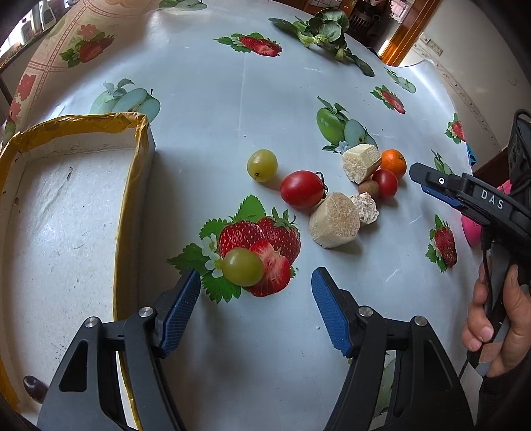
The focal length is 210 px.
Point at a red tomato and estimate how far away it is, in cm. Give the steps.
Position in the image: (302, 189)
Endpoints: (281, 197), (324, 182)
Size in pixels = √((324 − 281)² + (197 − 182)²) = 46 px
Actual size ≈ 3.4 cm
Depth = focal length × actual size / size in pixels = 210 × 3.4 / 46 = 15.5 cm
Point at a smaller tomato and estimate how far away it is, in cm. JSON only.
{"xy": [385, 183], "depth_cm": 17.1}
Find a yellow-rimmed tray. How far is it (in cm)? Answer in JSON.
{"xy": [131, 186], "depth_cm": 10.2}
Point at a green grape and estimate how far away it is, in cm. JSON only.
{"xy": [242, 267], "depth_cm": 12.0}
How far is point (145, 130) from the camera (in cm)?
11.8
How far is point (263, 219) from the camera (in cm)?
15.4
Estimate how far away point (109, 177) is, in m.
0.135
